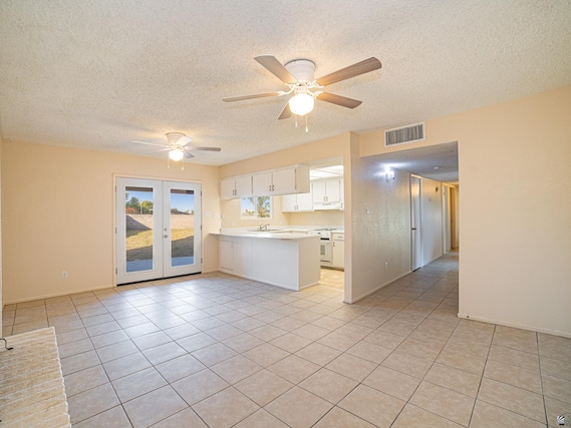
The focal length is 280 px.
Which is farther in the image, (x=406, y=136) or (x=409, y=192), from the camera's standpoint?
(x=409, y=192)

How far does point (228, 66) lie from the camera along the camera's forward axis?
225 centimetres

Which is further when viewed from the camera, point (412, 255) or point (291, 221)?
point (291, 221)

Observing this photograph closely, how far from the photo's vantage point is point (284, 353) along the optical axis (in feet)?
8.70

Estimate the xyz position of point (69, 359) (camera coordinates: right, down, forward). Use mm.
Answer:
(-2011, 1353, 2481)

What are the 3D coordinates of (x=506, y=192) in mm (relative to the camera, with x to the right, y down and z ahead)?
(2499, -240, 3272)

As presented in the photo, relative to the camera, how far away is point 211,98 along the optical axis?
2.87 metres

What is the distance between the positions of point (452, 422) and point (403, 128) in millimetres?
3364

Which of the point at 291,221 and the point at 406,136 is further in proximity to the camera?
the point at 291,221

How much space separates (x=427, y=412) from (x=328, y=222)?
616 cm

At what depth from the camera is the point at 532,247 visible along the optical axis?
3.13 meters

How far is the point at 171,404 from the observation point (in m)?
1.91

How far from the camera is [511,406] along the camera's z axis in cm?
195

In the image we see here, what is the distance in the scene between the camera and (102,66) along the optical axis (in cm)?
220

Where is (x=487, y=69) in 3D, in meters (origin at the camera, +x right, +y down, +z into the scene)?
(1.72, -1.24, 2.46)

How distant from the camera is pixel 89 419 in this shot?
5.72ft

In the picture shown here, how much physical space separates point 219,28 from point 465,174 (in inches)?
128

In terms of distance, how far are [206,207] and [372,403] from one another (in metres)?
5.37

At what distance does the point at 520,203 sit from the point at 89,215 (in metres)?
6.39

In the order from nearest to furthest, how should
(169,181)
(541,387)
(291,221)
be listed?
(541,387), (169,181), (291,221)

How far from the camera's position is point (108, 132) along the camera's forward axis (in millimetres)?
3919

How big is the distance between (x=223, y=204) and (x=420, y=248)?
16.3ft

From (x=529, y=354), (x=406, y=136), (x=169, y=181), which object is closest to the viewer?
(x=529, y=354)
